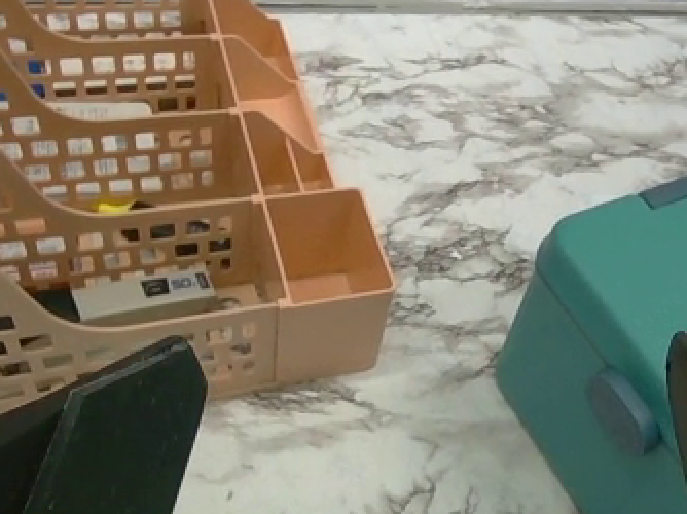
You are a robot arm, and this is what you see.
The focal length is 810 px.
Question: what is distance of the point at (556, 404) to the camera
[cm]
Answer: 47.0

Question: If you measured from the camera, would the point at (472, 276) or the point at (443, 124) be closer?
Answer: point at (472, 276)

Question: What is the depth value of the point at (377, 79)? [cm]
Answer: 73.0

Question: Can you measure the point at (305, 426) to the point at (605, 134)? [cm]
Answer: 39.9

Question: Straight-line distance, the point at (377, 79) to the point at (556, 404)? [cm]
Answer: 37.2

Question: Distance between the point at (443, 124) and the point at (472, 276) please
[cm]
Answer: 16.7

Question: Tell me the distance between the camera and the point at (140, 274). [cm]
Answer: 52.3

